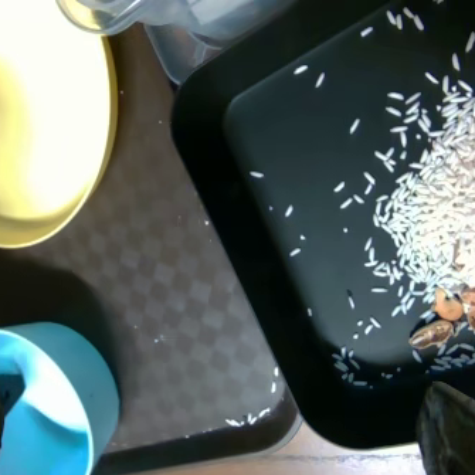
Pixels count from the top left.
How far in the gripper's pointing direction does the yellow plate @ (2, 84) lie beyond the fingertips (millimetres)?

The approach depth from the fingertips to the yellow plate @ (2, 84) is about 241 millimetres.

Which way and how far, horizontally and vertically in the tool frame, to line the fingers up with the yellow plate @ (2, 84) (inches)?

Aligning the claw with the yellow plate @ (2, 84) in the end effector's frame takes 5 inches left and 2 inches up.

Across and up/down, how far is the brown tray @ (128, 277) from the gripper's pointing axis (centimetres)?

In the end effector's frame, pointing the fingers straight at the brown tray @ (128, 277) calls for a shift of 5 centimetres left and 6 centimetres down.

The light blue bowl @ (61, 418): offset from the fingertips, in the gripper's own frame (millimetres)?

The fingertips will meet the light blue bowl @ (61, 418) after a gripper-frame move of 108 millimetres left, 184 millimetres down and 188 millimetres forward.

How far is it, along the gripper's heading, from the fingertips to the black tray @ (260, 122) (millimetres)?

The forward distance from the fingertips along the tool axis to the black tray @ (260, 122) is 168 millimetres.

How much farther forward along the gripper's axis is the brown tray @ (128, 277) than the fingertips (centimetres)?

To be level with the brown tray @ (128, 277), the gripper must still advance 18 centimetres.

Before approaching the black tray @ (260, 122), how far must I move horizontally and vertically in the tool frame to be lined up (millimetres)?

Aligning the claw with the black tray @ (260, 122) in the gripper frame takes 27 millimetres right and 35 millimetres up.

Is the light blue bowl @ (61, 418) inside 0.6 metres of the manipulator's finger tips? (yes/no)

yes

